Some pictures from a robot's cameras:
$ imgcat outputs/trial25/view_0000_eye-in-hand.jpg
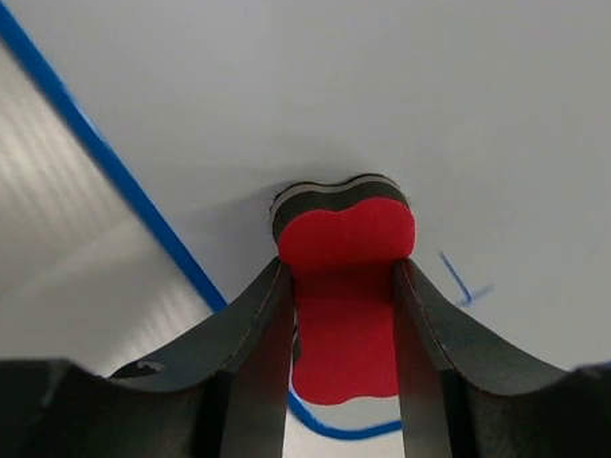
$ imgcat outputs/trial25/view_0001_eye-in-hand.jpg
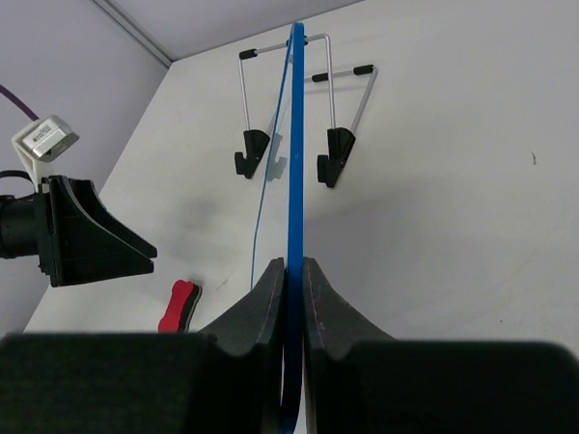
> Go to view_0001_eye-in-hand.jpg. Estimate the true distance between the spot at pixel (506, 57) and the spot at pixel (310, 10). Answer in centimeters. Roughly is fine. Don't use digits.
forty centimetres
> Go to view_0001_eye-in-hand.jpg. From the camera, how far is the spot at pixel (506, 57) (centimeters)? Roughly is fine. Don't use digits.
thirty-nine centimetres
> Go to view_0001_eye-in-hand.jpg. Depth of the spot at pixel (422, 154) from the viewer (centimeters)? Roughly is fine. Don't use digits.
thirty-nine centimetres
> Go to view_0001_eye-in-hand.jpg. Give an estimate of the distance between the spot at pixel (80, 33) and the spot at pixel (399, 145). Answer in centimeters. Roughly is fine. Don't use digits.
seventy-nine centimetres
